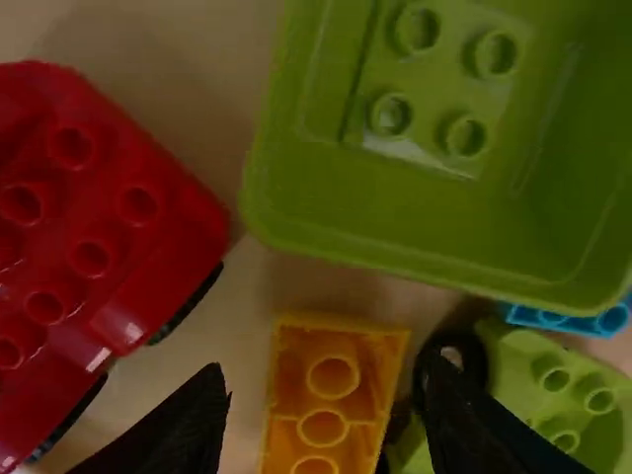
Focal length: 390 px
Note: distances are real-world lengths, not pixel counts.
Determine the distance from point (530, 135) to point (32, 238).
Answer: Looks like 108 millimetres.
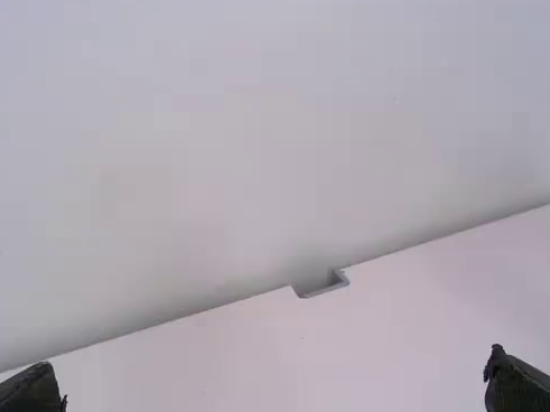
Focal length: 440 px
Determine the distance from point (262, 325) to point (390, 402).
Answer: Looks like 157 millimetres.
